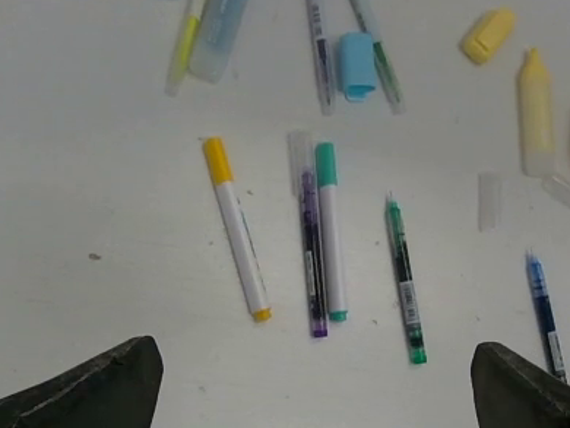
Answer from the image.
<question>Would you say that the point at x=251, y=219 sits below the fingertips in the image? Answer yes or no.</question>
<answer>No</answer>
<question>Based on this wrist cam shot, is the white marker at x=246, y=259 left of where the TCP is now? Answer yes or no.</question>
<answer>Yes</answer>
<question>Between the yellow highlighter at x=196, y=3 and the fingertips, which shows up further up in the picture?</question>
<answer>The yellow highlighter at x=196, y=3</answer>
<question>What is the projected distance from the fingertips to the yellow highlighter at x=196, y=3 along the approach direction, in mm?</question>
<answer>303 mm</answer>
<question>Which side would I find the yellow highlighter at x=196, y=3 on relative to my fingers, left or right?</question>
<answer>Left</answer>
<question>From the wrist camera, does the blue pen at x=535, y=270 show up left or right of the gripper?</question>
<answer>Right</answer>
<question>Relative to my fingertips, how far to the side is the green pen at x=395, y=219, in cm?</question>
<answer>Right 4.7 cm</answer>
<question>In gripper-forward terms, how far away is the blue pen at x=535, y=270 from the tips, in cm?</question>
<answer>20.5 cm</answer>
